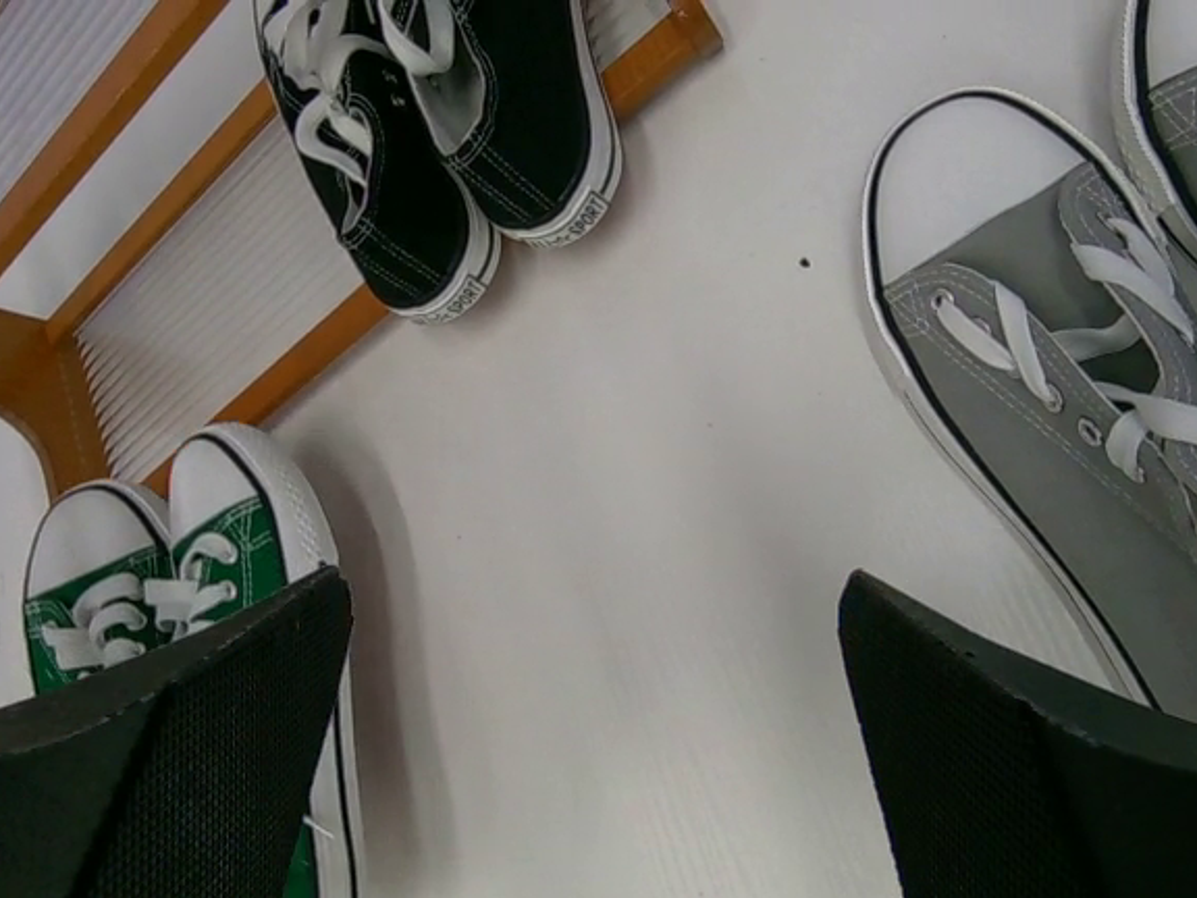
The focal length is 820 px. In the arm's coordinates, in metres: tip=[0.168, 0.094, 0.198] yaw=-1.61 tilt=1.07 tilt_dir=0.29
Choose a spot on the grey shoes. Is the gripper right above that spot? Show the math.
Grey shoes: at (1104, 414)
Spot straight below the gripper: (848, 592)
Error right in the picture ≈ 0.086 m
Error up in the picture ≈ 0.049 m
Picture right, in the arm's axes = (cos(yaw), sin(yaw)) = (cos(-1.61), sin(-1.61)) = (-0.039, -0.999)
Picture up, in the arm's axes = (-sin(yaw), cos(yaw)) = (0.999, -0.039)
Move = error right × picture right + error up × picture up = 0.086 × (-0.039, -0.999) + 0.049 × (0.999, -0.039) = (0.046, -0.088) m
Goal = tip + move = (0.168, 0.094) + (0.046, -0.088) = (0.214, 0.006) m
Length of the move = √(0.046² + (-0.088)²) = 0.099 m
Lined up (within 0.02 m)? 0.099 ≥ 0.02, so no
